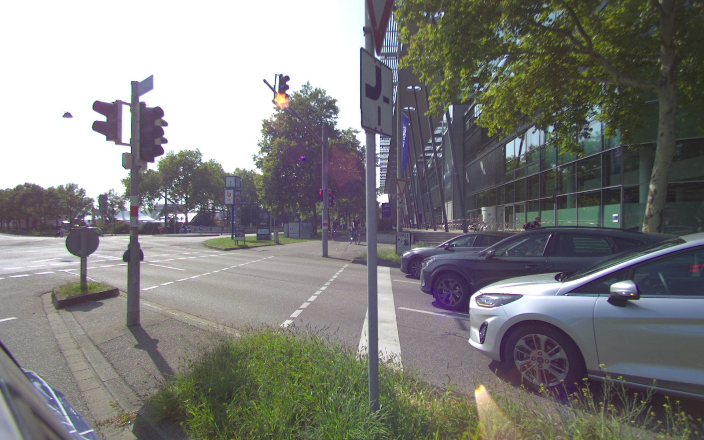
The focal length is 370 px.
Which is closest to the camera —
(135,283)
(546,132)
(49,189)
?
(135,283)

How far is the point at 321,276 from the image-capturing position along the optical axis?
11.4 meters

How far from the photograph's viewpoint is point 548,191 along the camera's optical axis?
2519 inches

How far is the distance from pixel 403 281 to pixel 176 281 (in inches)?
251

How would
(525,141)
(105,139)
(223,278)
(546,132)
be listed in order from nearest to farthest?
1. (105,139)
2. (223,278)
3. (546,132)
4. (525,141)

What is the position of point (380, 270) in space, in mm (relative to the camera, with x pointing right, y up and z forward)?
(1282, -1863, 13666)

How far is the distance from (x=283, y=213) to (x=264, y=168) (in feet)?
21.1

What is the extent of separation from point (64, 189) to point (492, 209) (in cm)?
7665

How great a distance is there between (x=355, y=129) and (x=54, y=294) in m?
7.89

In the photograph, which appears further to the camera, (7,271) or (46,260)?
(46,260)

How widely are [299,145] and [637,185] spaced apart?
2848cm

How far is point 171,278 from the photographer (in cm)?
1055

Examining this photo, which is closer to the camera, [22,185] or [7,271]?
[7,271]

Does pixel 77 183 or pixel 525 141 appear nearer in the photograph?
pixel 525 141

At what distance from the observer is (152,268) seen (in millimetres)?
12882

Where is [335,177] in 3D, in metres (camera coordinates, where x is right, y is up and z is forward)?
(-1.19, 4.28, 39.04)

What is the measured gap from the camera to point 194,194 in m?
72.9

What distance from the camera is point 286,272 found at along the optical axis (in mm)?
12350

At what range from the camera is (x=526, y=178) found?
99.8 feet

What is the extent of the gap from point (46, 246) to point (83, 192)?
61088 mm

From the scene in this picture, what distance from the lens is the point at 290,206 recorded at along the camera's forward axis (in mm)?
46744

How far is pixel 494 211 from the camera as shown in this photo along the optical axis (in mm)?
38356

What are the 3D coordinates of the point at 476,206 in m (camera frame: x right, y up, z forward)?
(16.33, 1.50, 45.95)
